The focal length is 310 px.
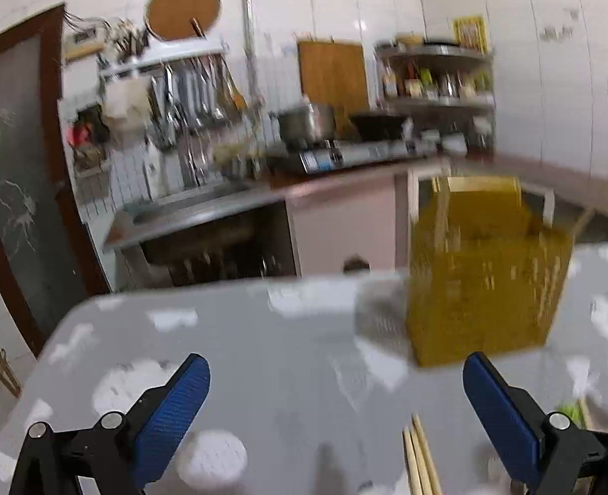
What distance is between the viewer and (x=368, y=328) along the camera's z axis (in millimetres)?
332

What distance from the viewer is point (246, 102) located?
1.358 m

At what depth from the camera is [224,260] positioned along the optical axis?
4.052ft

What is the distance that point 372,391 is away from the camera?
25.1 cm

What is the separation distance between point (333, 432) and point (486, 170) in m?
1.385

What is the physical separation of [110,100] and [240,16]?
762 millimetres

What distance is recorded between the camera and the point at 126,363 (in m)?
0.310

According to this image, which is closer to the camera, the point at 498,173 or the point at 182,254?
the point at 182,254

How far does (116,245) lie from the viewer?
781mm

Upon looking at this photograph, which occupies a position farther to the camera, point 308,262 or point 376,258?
point 376,258

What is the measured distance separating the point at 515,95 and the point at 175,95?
6.074 feet

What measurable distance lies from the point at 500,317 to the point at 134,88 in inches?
53.80

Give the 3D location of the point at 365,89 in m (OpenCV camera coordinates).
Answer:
(0.347, -0.957, 1.659)

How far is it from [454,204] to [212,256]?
1111mm

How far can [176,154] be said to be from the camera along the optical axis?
1.307m

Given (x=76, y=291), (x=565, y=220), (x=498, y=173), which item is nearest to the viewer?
(x=565, y=220)

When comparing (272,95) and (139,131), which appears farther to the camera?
(272,95)

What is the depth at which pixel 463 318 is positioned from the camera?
0.777 ft

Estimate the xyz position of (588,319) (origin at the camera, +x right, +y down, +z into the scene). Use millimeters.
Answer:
(357, 84, 257)

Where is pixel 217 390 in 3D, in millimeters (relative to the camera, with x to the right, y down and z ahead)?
(-88, 137, 272)

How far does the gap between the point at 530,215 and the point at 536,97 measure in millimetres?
1695

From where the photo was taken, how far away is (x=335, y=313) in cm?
36.1

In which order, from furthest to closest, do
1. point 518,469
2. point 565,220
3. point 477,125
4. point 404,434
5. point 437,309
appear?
point 477,125
point 565,220
point 437,309
point 404,434
point 518,469
